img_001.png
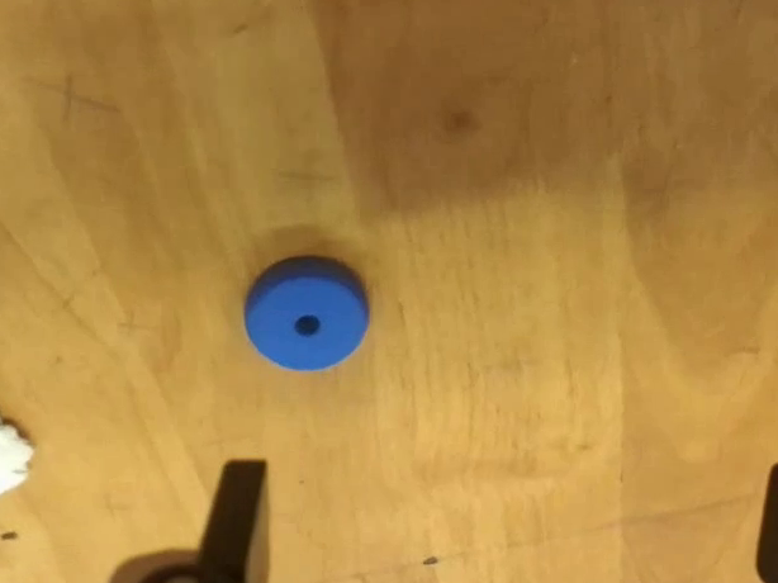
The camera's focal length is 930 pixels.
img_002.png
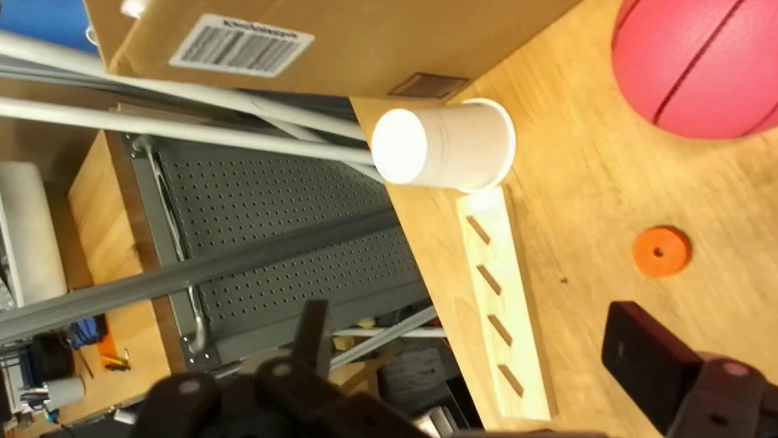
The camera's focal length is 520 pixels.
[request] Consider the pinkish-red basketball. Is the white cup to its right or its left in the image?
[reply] Left
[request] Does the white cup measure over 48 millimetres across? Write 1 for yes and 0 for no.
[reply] 1
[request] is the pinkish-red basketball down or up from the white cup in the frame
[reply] Up
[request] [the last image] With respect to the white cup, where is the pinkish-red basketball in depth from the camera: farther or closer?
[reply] Closer
